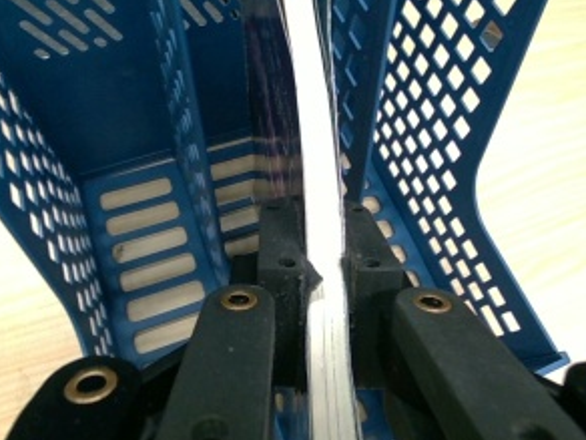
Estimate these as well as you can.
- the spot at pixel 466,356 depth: 0.062 m
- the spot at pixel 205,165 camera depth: 0.202 m
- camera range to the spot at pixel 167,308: 0.326 m
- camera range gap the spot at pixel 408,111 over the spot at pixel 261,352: 0.265 m
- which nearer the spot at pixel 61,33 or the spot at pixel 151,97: the spot at pixel 61,33
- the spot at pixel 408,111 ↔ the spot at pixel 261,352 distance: 0.297 m
